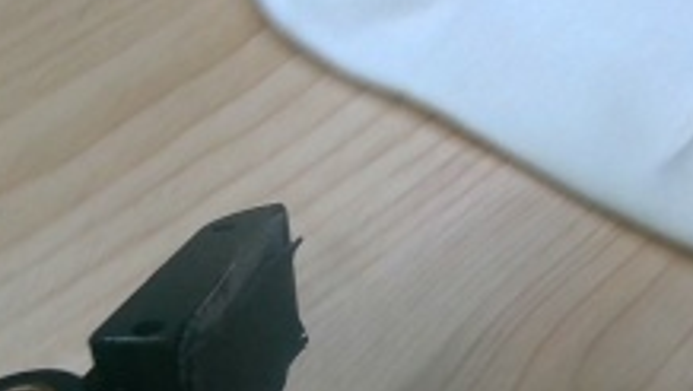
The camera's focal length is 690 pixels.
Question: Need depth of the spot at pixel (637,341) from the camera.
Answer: 11.8 cm.

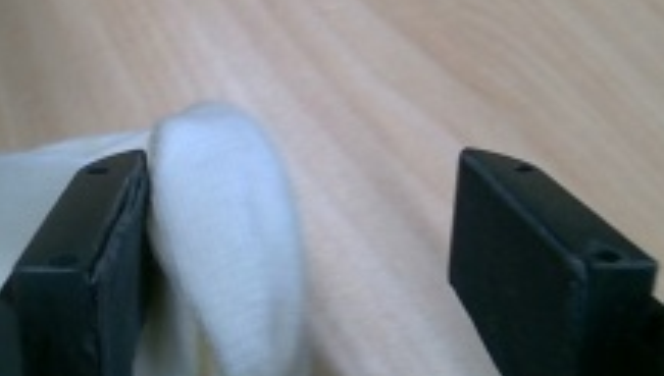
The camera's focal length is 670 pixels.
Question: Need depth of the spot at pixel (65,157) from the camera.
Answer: 9.6 cm.

